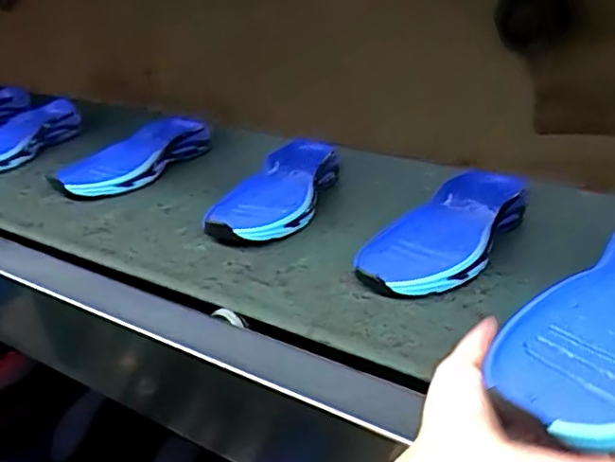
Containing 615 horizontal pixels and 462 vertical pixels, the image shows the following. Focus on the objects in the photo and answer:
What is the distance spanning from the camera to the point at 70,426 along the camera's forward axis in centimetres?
97.7

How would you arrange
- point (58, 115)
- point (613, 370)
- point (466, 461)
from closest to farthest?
point (466, 461)
point (613, 370)
point (58, 115)

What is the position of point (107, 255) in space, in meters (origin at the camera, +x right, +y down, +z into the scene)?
(-0.185, 0.022, 0.569)

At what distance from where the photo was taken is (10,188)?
2.384 feet

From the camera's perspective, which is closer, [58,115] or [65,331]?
[65,331]

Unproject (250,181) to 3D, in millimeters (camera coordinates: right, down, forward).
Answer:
(-59, -52, 639)

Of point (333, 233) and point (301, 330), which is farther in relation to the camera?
point (333, 233)

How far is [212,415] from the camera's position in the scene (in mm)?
702

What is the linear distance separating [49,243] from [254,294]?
0.747ft

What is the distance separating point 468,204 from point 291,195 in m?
0.175

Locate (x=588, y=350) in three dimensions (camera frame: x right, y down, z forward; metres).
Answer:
(0.147, 0.063, 0.322)

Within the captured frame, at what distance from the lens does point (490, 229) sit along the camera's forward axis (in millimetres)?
529

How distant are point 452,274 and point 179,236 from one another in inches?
10.30

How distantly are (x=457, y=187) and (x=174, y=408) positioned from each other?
15.74 inches

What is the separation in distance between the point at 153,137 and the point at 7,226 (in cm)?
23.6

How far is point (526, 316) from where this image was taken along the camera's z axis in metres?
0.334

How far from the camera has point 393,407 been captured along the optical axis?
1.201 feet

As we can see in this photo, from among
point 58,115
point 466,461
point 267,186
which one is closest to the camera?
point 466,461

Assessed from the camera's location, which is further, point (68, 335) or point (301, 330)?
point (68, 335)

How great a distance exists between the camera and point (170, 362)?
0.656m

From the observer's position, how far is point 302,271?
20.74 inches

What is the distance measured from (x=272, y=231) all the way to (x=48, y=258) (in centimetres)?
20.3

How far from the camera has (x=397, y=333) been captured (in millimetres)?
446
